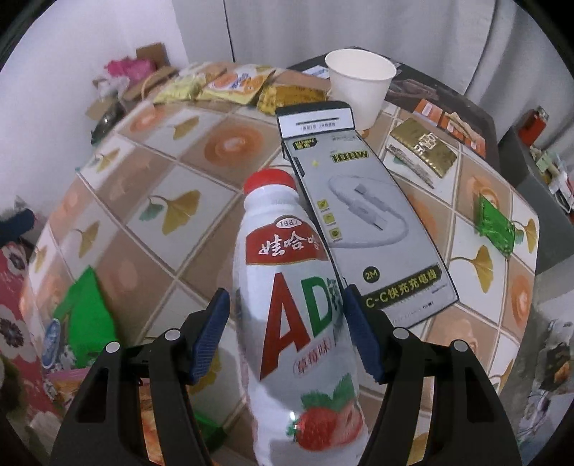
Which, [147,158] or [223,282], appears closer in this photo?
[223,282]

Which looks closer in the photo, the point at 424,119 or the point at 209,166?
the point at 209,166

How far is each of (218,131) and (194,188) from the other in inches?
3.54

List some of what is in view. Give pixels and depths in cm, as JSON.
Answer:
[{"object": "counter", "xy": [221, 142], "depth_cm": 23.4}, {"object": "bottle", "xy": [297, 308], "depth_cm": 9.9}]

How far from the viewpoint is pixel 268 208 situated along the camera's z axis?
13.4 centimetres

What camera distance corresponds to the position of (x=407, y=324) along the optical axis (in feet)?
0.39

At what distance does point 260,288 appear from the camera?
0.11 m

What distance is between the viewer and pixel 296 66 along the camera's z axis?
42.4 cm

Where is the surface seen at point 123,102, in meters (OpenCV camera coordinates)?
(-0.739, -0.614, 0.665)

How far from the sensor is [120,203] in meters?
0.21

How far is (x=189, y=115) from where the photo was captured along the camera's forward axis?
26.8cm

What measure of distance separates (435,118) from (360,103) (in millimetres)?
308

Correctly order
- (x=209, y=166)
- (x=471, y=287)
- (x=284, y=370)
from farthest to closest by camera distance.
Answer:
(x=209, y=166), (x=471, y=287), (x=284, y=370)

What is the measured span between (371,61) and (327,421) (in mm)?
290

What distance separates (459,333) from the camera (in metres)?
0.14

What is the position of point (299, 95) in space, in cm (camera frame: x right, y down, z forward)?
(1.9, -18.4, 24.5)

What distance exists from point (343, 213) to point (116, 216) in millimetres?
238

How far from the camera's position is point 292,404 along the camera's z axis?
0.08 meters
